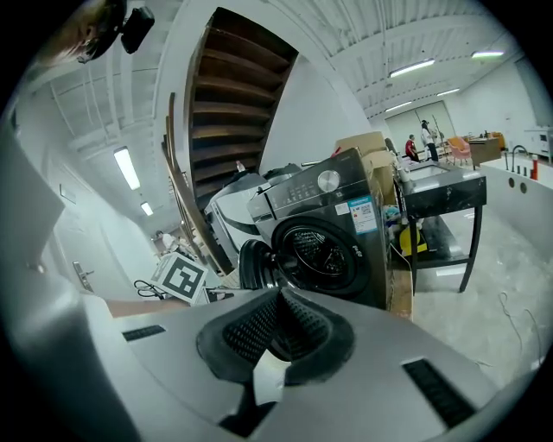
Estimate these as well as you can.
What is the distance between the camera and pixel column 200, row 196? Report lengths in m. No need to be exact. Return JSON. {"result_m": 1.78}
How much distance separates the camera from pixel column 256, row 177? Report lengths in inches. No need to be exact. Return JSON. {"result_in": 47}
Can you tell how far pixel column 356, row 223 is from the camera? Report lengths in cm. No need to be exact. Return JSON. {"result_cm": 39}
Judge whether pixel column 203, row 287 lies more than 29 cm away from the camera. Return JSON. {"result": false}
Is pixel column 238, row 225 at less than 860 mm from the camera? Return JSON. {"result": false}
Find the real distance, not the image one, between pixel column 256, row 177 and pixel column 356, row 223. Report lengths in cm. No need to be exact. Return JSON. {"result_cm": 103}
